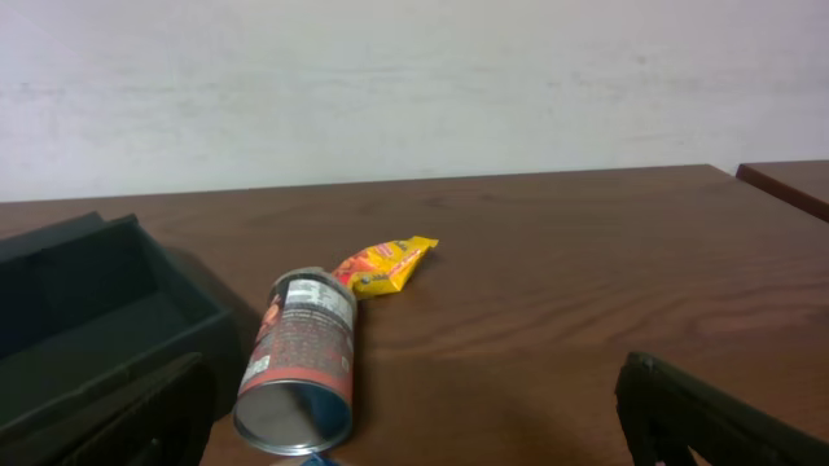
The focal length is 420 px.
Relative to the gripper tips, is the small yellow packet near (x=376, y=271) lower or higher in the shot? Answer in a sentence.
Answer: In the shot, the small yellow packet near (x=376, y=271) appears higher than the gripper tips.
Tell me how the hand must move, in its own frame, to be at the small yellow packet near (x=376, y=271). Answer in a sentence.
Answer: Using the gripper's own axes, the move from the fingertips to the small yellow packet near (x=376, y=271) is 0.032 m to the left, 0.117 m down and 0.255 m forward.
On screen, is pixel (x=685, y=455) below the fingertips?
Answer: Yes.
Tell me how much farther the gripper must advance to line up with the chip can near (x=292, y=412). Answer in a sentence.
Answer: The axial distance from the jaws to the chip can near (x=292, y=412) is 0.097 m.
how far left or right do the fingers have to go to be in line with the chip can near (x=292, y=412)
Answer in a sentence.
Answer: Lining my fingers up with the chip can near (x=292, y=412) takes a sideways move of 0.066 m to the left.
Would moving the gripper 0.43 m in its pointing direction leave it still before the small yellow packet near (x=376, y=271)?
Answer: no
